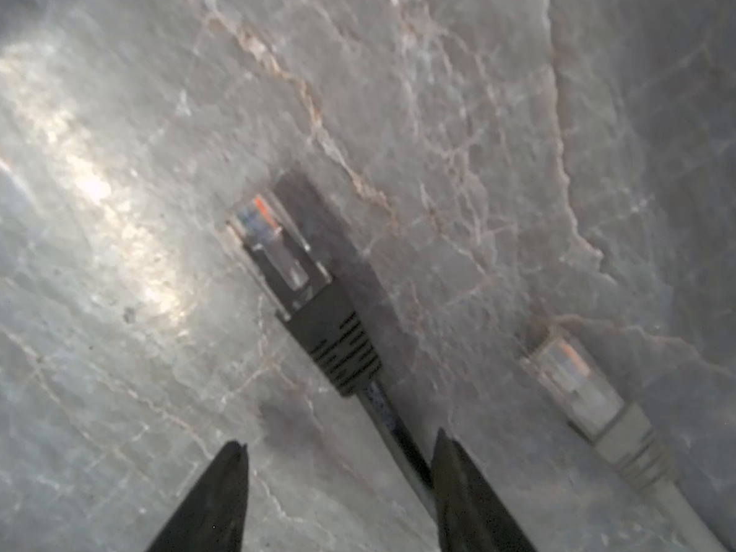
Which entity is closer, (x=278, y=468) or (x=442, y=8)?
(x=442, y=8)

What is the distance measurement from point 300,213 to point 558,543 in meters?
0.115

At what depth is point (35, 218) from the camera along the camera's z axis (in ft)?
0.261

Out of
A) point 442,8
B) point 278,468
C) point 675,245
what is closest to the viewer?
point 442,8

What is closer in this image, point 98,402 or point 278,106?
point 278,106

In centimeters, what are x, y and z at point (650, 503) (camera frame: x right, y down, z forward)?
(7.6, 5.6, 12.5)

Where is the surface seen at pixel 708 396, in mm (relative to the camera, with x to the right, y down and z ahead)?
(81, 26, 110)

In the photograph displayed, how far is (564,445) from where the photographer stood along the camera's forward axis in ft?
0.375

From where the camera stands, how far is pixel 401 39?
7.0 cm

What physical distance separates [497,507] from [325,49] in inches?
3.20

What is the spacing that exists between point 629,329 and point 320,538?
0.312 feet

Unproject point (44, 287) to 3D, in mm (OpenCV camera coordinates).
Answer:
(-70, 2, 86)

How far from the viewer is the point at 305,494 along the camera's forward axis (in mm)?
116

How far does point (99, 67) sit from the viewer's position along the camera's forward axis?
0.068 meters

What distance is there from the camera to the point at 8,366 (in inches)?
3.71

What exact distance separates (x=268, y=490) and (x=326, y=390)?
0.114 ft

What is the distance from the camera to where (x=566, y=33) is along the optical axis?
0.072 meters

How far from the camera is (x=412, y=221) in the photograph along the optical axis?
0.280 feet

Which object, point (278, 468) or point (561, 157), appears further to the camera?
point (278, 468)

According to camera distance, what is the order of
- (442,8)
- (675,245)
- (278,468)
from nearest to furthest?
(442,8) → (675,245) → (278,468)

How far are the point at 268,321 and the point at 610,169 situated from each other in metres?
0.076

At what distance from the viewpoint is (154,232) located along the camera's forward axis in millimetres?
83

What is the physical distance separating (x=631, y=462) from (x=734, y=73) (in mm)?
77
